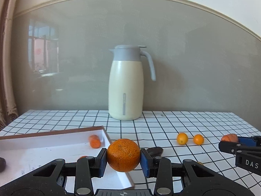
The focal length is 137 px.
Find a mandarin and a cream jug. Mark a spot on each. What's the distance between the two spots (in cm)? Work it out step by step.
Mandarin: at (123, 155), depth ≈ 12.9 cm
Cream jug: at (126, 83), depth ≈ 45.3 cm
Gap across the image ≈ 15.3 cm
Depth gap = 45.3 − 12.9 = 32.4 cm
Straight-line distance = √(gap across the image² + depth gap²) = √(15.3² + 32.4²) = 35.8 cm
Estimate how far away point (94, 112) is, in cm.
57.2
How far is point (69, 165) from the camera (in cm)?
9.3
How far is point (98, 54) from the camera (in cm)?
53.5
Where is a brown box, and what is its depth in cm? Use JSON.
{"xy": [54, 132], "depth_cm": 32.5}
